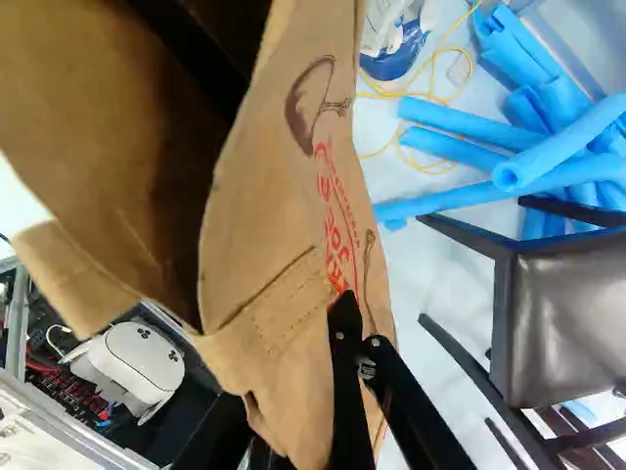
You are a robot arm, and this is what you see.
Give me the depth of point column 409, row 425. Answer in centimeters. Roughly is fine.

9 centimeters

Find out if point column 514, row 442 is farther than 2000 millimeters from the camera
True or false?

False

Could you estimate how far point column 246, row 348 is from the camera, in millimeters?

70 millimeters

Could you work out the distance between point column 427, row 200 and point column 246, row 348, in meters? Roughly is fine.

0.72 meters

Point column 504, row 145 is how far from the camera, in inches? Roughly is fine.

26 inches

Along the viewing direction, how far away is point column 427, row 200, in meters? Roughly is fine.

0.68 meters

